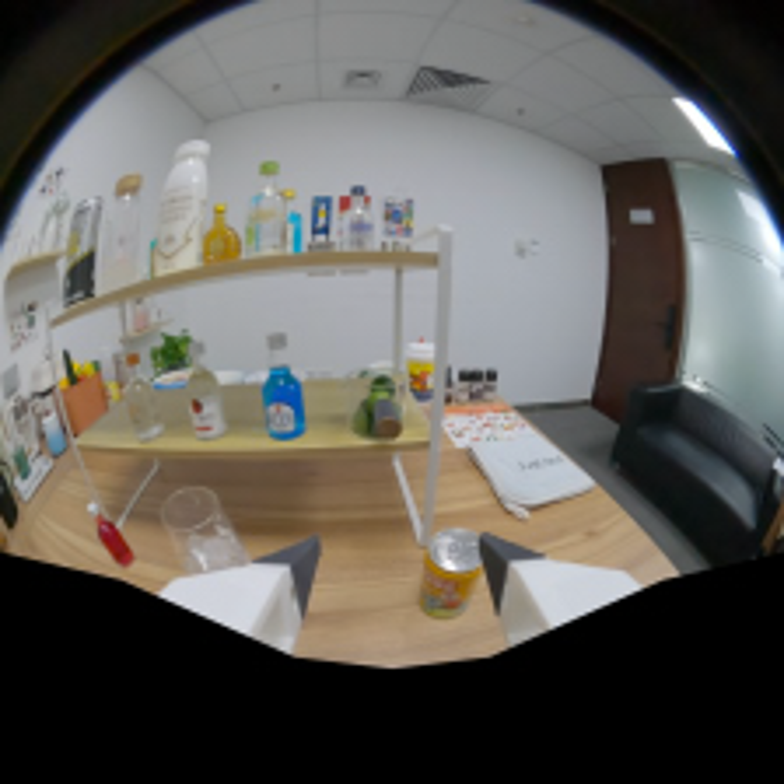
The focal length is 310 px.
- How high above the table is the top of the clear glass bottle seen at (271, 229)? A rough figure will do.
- Measured up from the table, the highest point of the clear glass bottle seen at (271, 229) is at 42 cm.
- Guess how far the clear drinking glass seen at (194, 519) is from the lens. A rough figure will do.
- Relative to the camera, the clear drinking glass seen at (194, 519) sits at a depth of 24 cm.
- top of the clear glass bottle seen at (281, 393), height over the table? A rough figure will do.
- Measured up from the table, the highest point of the clear glass bottle seen at (281, 393) is at 25 cm.
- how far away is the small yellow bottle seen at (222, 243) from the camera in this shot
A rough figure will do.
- From where the picture was taken, the small yellow bottle seen at (222, 243) is about 30 cm away.
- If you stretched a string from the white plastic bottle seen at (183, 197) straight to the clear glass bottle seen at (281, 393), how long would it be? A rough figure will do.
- The distance from the white plastic bottle seen at (183, 197) to the clear glass bottle seen at (281, 393) is 22 cm.
